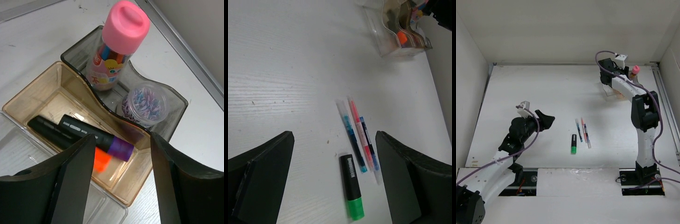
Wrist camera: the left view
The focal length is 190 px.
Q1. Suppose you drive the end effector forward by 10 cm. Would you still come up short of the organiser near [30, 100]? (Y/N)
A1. N

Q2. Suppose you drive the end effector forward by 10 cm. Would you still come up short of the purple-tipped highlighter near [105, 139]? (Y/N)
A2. N

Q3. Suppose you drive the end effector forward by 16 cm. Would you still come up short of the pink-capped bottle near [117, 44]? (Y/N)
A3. N

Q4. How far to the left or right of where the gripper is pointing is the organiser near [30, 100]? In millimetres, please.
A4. 107 mm to the left

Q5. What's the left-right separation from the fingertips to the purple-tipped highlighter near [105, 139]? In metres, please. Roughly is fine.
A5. 0.03 m to the left

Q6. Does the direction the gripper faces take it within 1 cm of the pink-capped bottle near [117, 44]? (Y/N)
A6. N

